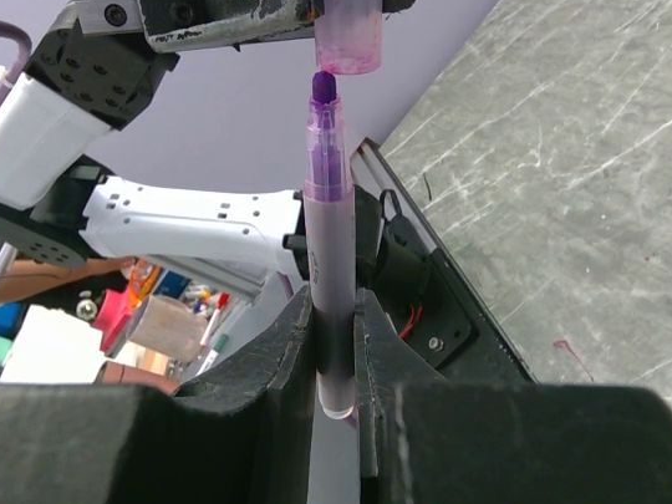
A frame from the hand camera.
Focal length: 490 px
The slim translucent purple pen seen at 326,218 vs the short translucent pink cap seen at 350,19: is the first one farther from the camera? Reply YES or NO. YES
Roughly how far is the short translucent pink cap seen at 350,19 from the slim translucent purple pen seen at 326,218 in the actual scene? 4.0cm
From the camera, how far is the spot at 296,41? 61.6cm
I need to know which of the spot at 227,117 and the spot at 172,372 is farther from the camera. the spot at 172,372
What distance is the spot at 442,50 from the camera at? 65.2cm
